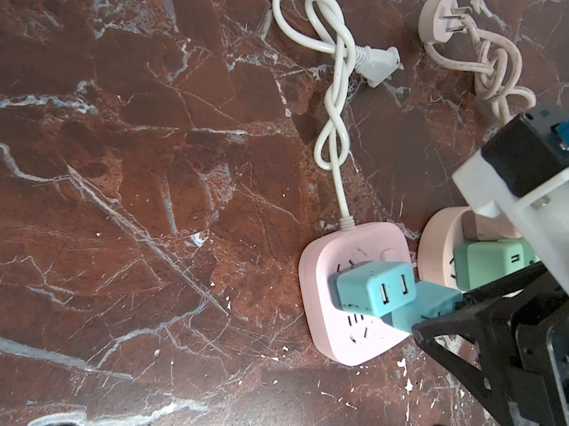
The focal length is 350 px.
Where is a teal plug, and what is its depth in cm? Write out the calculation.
Location: (375, 288)
Endpoints: (338, 294), (414, 283)
Size in the image = sqrt((414 - 338)^2 + (294 - 283)^2) = 77 px
True size ≈ 5.4 cm
Depth = focal length * true size / size in the image = 350 * 5.4 / 77 = 24.5 cm
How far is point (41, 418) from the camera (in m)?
0.211
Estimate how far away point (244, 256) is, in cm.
26.6
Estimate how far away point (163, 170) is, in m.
0.240
